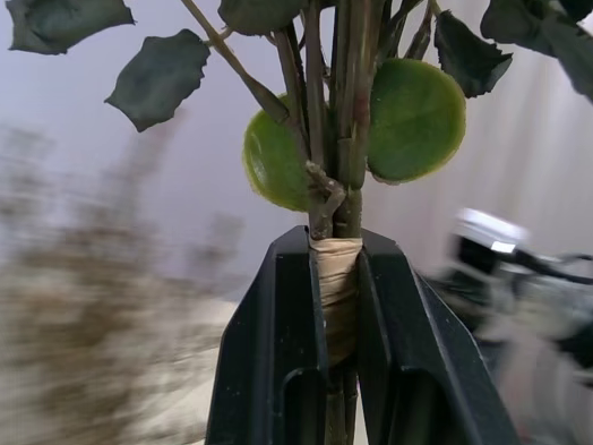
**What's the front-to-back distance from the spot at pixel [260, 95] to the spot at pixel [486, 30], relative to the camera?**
0.020 m.

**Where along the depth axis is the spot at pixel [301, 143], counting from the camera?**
0.091 m.

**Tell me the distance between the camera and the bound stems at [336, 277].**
0.082 m.

